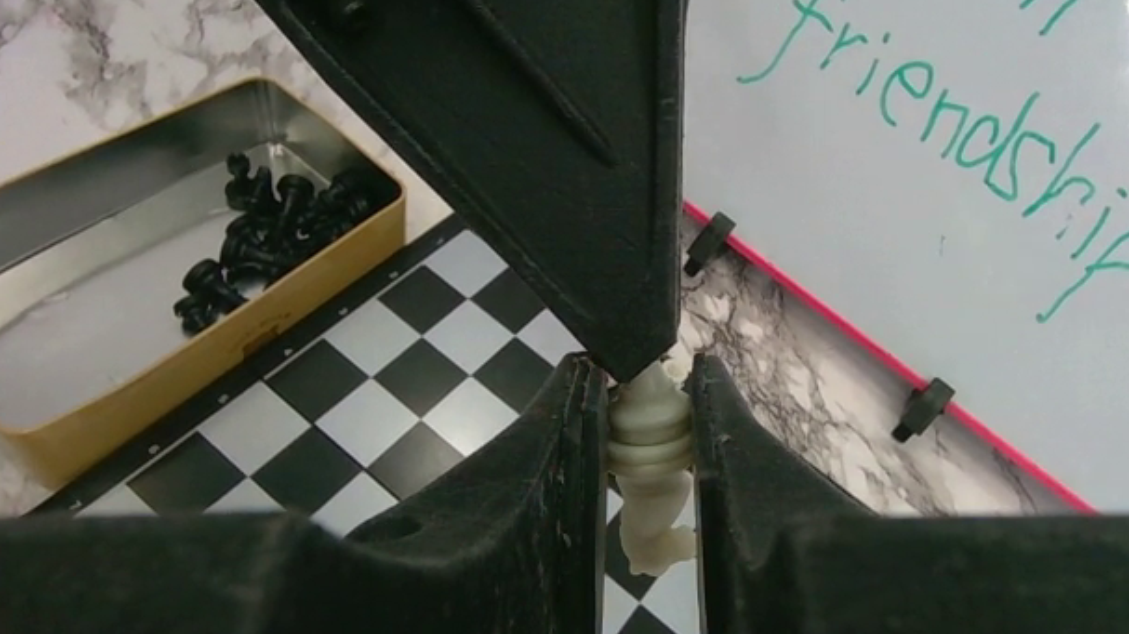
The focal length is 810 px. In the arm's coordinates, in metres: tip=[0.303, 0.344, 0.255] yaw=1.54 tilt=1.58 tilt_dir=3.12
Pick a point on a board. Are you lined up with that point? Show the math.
Board: at (1077, 79)
Spot straight below the gripper: (651, 371)
Gap right in the picture ≈ 0.235 m
Gap up in the picture ≈ 0.260 m
Picture right, in the arm's axes = (cos(yaw), sin(yaw)) = (cos(1.54), sin(1.54)) = (0.031, 1.000)
Picture up, in the arm's axes = (-sin(yaw), cos(yaw)) = (-1.000, 0.031)
Move = gap right × picture right + gap up × picture up = 0.235 × (0.031, 1.000) + 0.260 × (-1.000, 0.031) = (-0.253, 0.243) m
Goal = tip + move = (0.303, 0.344) + (-0.253, 0.243) = (0.050, 0.587) m
Length of the move = √((-0.253)² + 0.243²) = 0.351 m
Lined up (within 0.02 m)? 0.351 ≥ 0.02, so no
